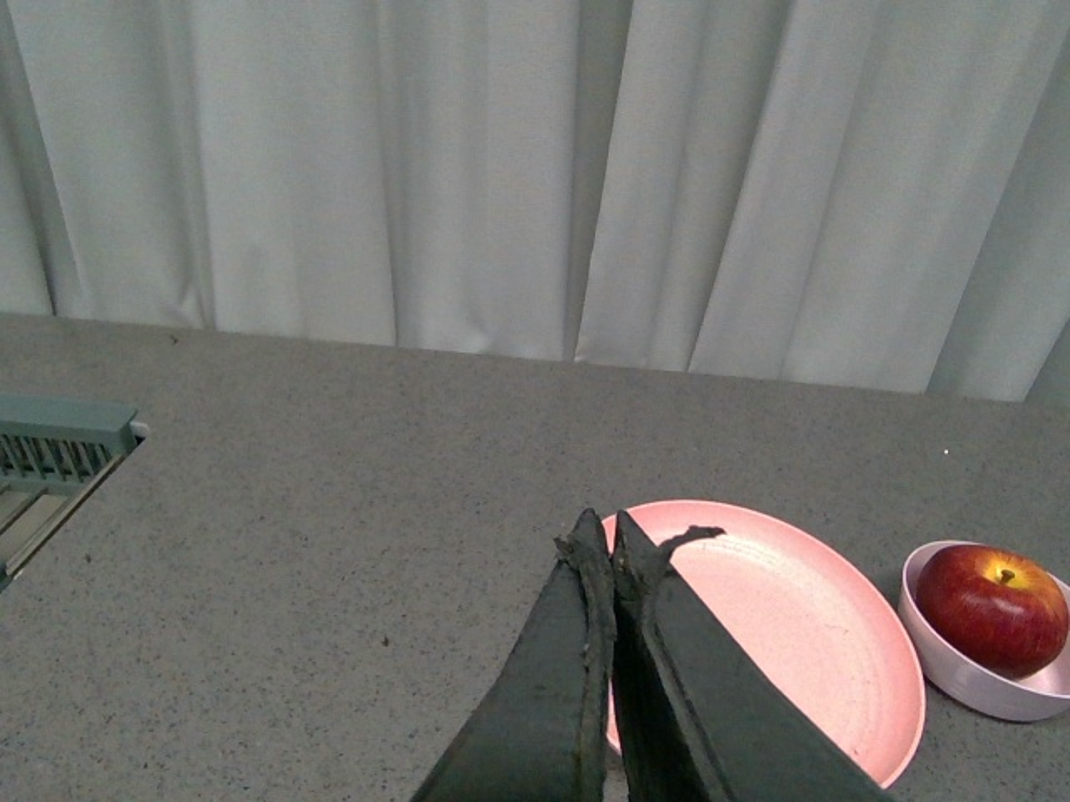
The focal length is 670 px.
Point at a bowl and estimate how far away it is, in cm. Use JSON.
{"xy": [968, 677], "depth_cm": 39.0}
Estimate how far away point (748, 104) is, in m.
0.597
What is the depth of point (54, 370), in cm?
65.5
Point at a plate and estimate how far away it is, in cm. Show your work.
Pixel: (805, 629)
Endpoints: (689, 500), (922, 733)
Size in the image = √((922 - 689)² + (733 - 500)²) = 330 px
Real size ≈ 20.3 cm
Distance = focal length · real size / size in the image = 670 · 20.3 / 330 = 41.2 cm
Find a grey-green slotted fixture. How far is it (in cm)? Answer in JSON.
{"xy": [59, 450], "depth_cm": 59.0}
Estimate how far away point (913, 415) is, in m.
0.697
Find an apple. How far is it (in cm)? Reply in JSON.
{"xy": [992, 609], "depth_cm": 39.0}
